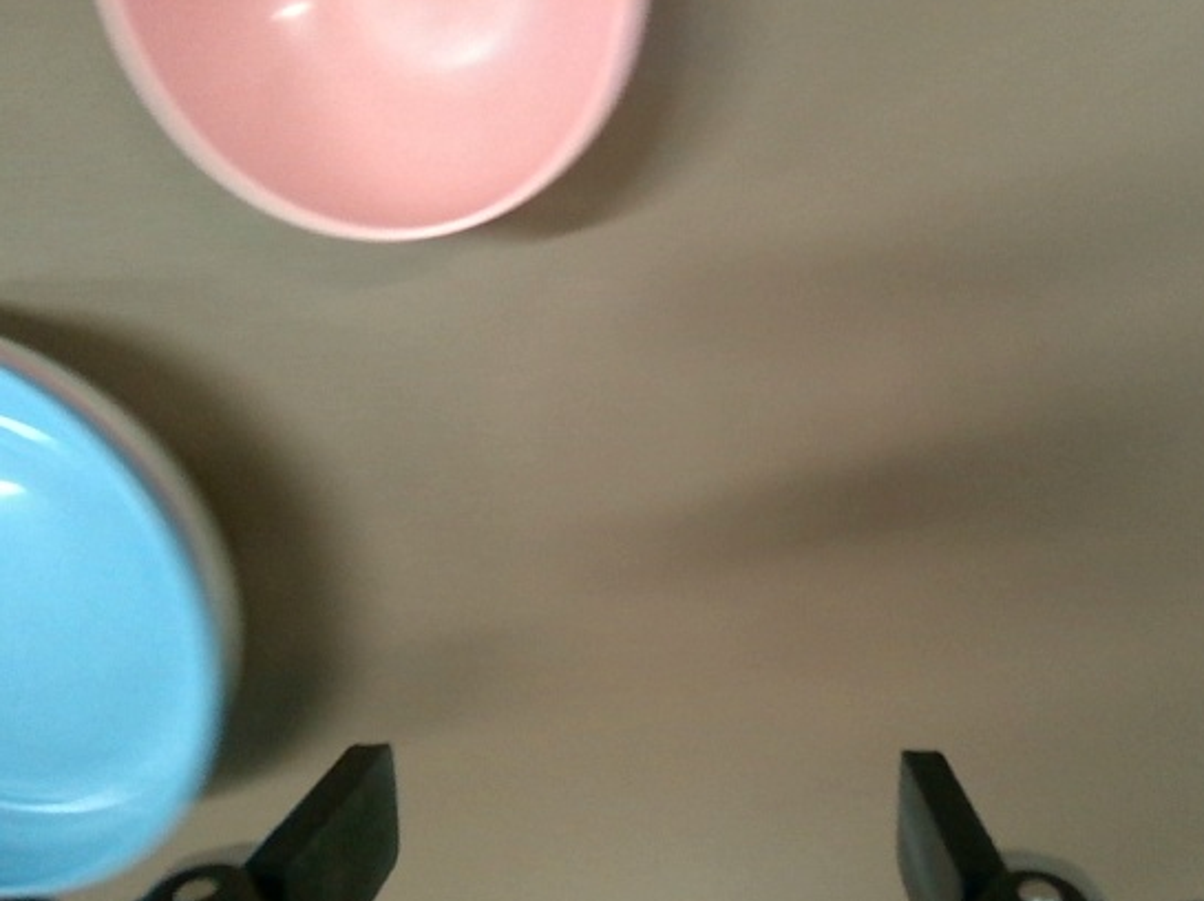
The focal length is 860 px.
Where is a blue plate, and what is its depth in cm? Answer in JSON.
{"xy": [111, 621], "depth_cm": 29.7}
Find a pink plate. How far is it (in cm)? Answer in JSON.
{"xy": [381, 82], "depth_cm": 25.6}
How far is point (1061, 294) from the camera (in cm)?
27.6
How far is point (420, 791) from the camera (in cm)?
33.3
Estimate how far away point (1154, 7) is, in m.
0.252
